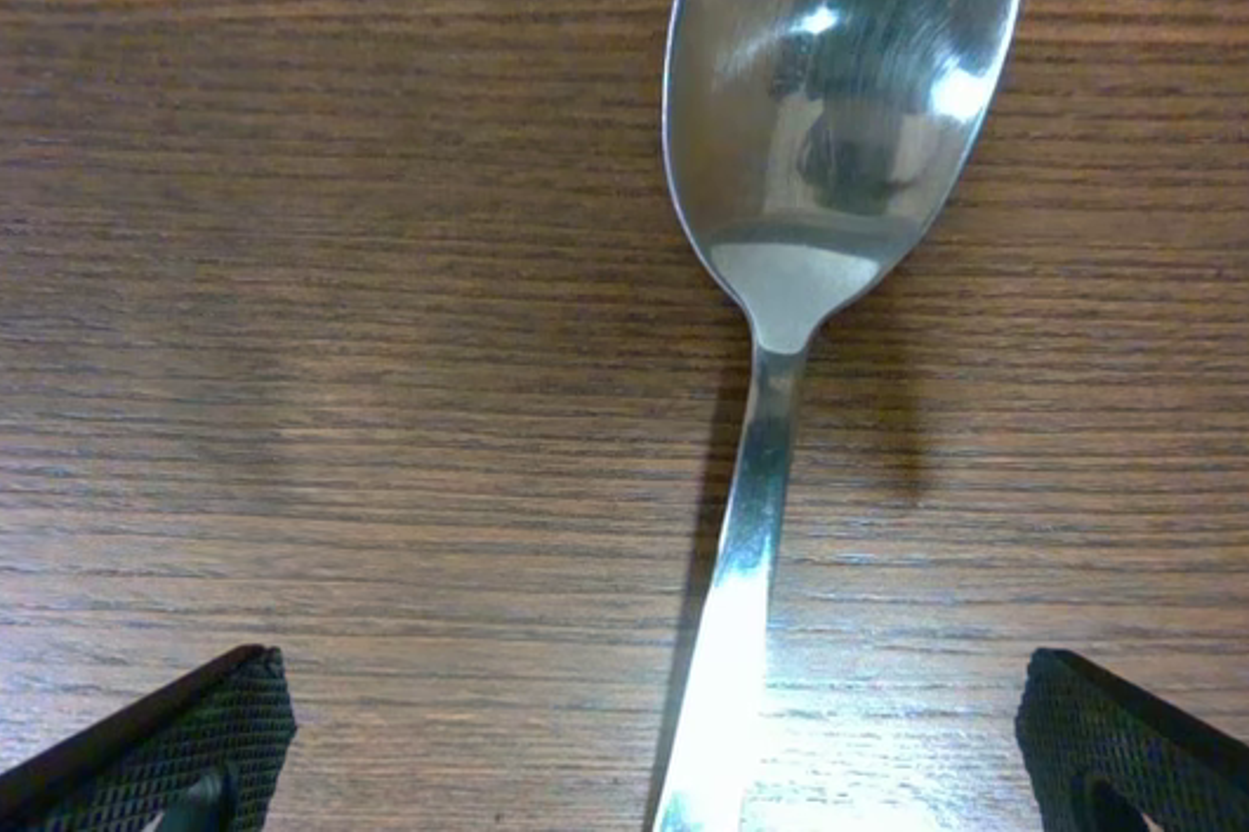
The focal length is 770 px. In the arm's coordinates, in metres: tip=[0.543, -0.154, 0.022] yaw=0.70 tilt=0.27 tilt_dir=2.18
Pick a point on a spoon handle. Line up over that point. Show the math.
Spoon handle: at (708, 774)
Spot straight below the gripper: (641, 598)
Offset right in the image ≈ 0.011 m
Offset up in the image ≈ -0.032 m
Image right, in the arm's axes = (cos(yaw), sin(yaw)) = (cos(0.70), sin(0.70)) = (0.765, 0.644)
Image up, in the arm's axes = (-sin(yaw), cos(yaw)) = (-0.644, 0.765)
Move = offset right × image right + offset up × image up = 0.011 × (0.765, 0.644) + (-0.032) × (-0.644, 0.765) = (0.029, -0.017) m
Target = tip + move = (0.543, -0.154) + (0.029, -0.017) = (0.572, -0.171) m
Distance to move = √(0.029² + (-0.017)²) = 0.034 m
Already lined up (within 0.02 m)? 0.034 ≥ 0.02, so no
